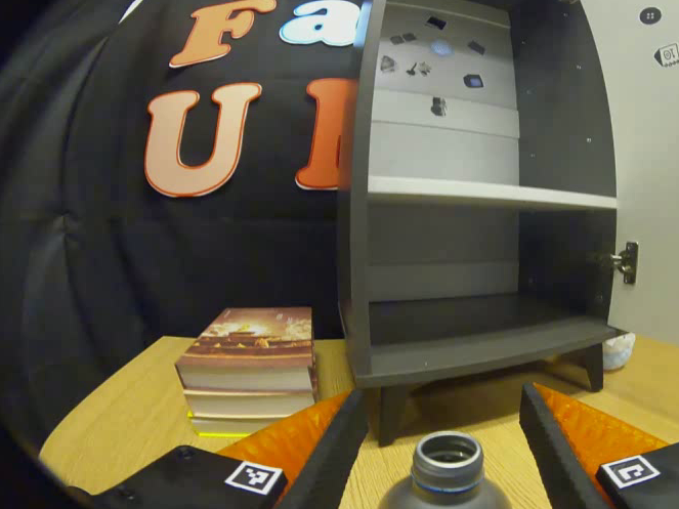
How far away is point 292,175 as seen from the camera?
27.85 inches

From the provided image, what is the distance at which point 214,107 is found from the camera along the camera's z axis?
2.260ft

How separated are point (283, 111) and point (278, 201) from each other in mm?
239

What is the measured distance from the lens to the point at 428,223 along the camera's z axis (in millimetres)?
565

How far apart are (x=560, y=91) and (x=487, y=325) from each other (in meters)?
0.482

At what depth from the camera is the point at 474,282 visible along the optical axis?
0.585 metres

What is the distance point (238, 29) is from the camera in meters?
0.670

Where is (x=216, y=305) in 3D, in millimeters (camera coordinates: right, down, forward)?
(-302, 136, 745)

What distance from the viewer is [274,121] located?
694mm

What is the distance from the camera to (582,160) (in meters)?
0.387

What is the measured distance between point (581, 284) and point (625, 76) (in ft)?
1.213

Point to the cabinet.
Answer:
(460, 180)

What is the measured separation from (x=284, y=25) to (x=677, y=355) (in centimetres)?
128.6

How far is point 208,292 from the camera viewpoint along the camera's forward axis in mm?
739

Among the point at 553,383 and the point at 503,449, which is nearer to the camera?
the point at 503,449

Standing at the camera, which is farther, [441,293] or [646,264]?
[441,293]

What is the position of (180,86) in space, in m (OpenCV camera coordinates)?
(-0.454, -0.469, 0.679)

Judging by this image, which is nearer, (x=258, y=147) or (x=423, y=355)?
(x=423, y=355)
